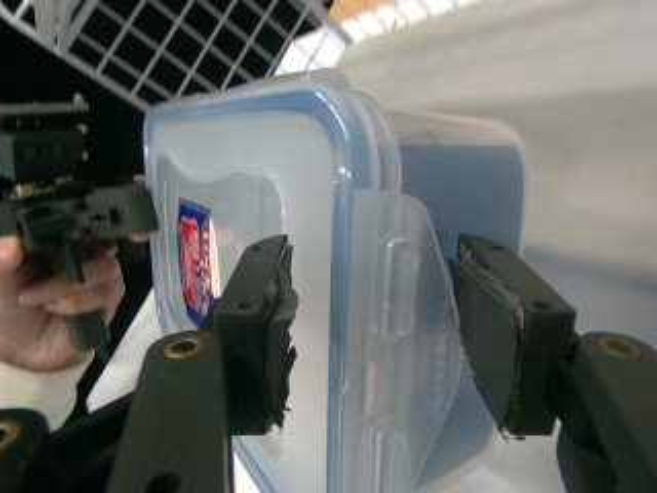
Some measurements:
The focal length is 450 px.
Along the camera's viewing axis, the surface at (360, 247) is 3.3 inches out.
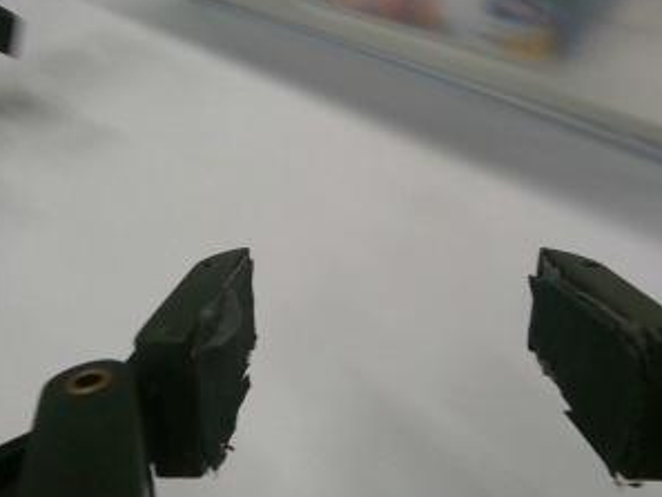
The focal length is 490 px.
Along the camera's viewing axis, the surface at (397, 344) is 7.0 inches out.
